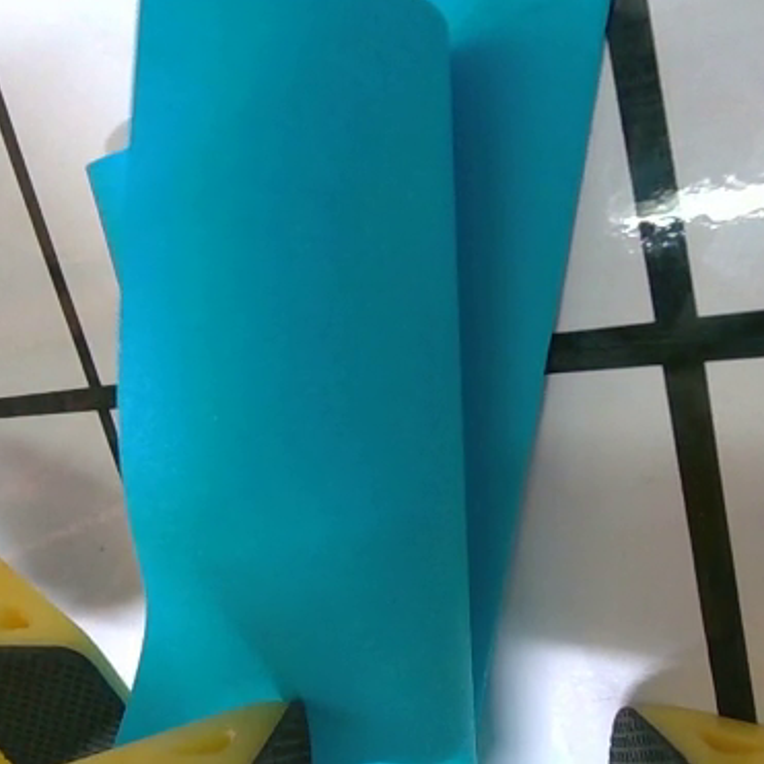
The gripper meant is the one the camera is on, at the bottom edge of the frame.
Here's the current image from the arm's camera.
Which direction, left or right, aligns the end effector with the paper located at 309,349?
Left, as far as I can tell.

